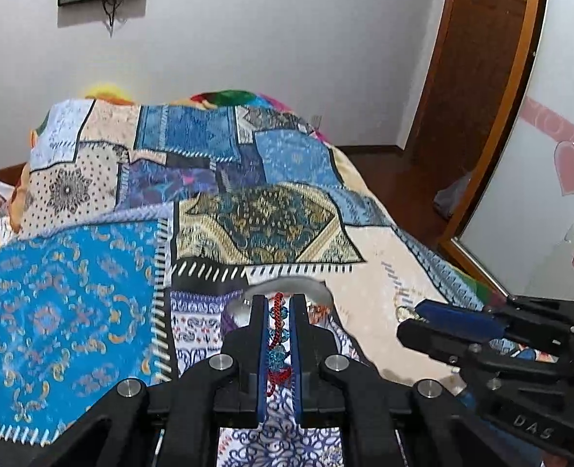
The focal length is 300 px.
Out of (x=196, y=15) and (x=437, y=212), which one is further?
(x=437, y=212)

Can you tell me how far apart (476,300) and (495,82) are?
66.69 inches

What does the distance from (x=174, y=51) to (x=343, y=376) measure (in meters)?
1.477

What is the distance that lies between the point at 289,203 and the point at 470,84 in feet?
6.026

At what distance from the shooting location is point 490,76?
1.331 metres

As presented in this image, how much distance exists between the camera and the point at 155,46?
106.9cm

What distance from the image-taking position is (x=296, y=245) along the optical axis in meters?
0.369

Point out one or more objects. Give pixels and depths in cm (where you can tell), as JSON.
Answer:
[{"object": "wooden door", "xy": [474, 60], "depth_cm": 139.7}, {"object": "tin", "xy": [314, 287], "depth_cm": 26.9}, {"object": "red beaded bracelet", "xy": [277, 344]}]

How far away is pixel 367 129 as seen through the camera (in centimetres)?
203.2

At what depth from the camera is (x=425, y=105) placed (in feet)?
6.129

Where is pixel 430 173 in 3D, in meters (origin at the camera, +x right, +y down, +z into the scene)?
(1.035, -0.430, 1.959)

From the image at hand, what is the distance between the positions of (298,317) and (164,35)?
1441mm

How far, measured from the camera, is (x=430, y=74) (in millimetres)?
1748

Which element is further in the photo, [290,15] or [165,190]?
[290,15]

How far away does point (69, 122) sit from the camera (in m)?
0.502

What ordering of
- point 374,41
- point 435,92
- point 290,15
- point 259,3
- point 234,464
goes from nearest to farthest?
point 234,464 → point 259,3 → point 290,15 → point 374,41 → point 435,92

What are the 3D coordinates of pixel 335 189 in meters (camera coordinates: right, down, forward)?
(0.082, -0.075, 0.504)

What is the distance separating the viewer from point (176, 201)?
36.5cm
